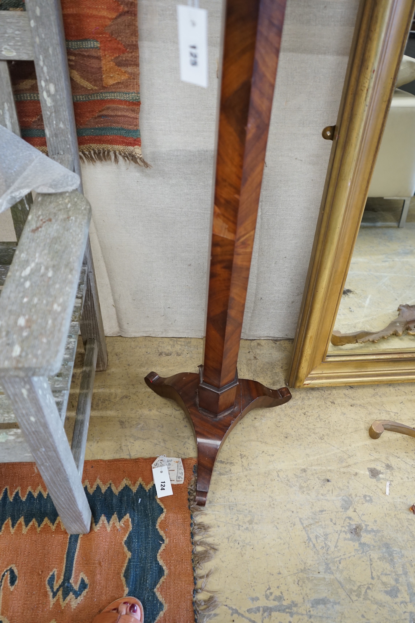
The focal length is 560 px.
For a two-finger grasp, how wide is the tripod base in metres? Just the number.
0.30
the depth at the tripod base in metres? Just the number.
1.29
